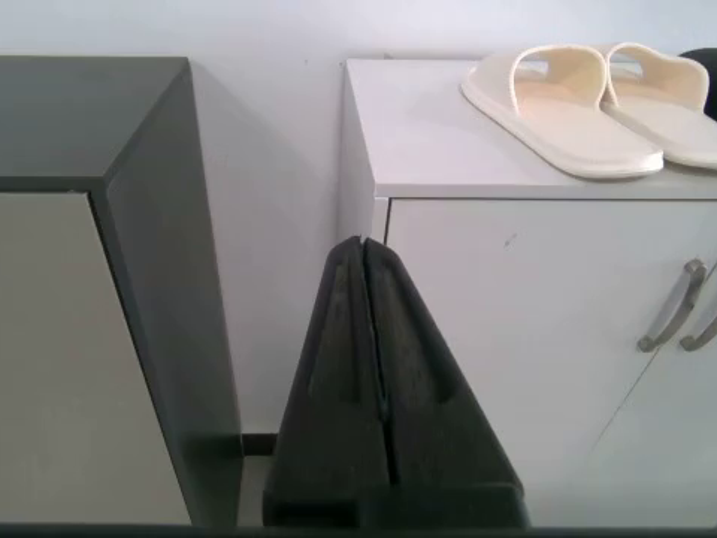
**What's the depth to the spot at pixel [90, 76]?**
approx. 18.0 in

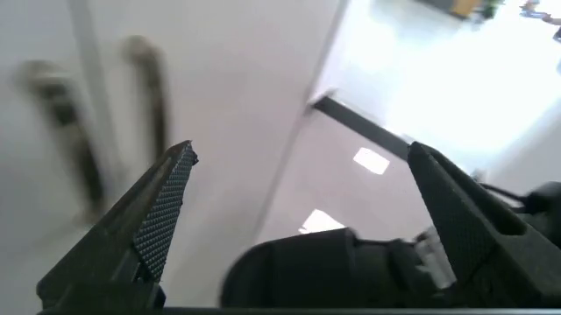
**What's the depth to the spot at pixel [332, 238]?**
approx. 10.4 in

